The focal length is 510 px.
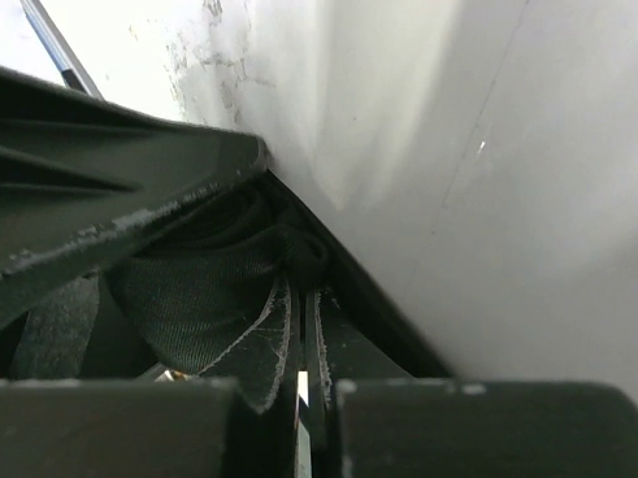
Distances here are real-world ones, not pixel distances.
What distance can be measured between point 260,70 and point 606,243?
0.088m

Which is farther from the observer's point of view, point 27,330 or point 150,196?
point 27,330

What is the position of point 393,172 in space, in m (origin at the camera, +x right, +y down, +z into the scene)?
(0.014, -0.012, 0.094)

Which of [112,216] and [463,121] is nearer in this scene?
[463,121]

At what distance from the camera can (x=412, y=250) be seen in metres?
0.102

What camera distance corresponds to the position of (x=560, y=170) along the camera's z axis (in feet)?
0.204

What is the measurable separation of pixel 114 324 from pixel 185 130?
3.06 inches

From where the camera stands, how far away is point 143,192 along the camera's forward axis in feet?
0.400

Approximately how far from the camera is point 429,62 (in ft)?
0.237

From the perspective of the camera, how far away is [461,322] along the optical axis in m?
0.099

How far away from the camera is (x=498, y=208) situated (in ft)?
0.247

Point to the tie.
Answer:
(200,308)

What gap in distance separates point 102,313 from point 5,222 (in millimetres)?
70

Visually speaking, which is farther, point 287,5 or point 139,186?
point 139,186

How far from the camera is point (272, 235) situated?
13.0cm

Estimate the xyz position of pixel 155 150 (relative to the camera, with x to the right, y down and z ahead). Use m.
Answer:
(-0.043, -0.023, 0.131)

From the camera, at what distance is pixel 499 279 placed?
0.272 feet

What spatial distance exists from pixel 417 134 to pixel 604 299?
3.6 cm
